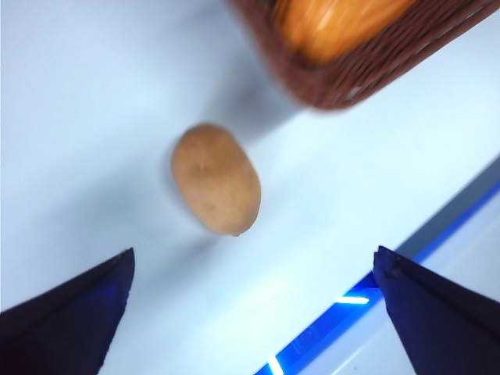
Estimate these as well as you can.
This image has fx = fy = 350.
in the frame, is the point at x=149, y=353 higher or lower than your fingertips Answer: In the frame, the point at x=149, y=353 appears lower than the fingertips.
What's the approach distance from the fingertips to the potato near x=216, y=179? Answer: About 122 millimeters, forward only.
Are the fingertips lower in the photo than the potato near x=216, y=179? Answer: Yes.
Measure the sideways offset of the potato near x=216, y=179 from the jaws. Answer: 28 millimeters to the left, roughly.
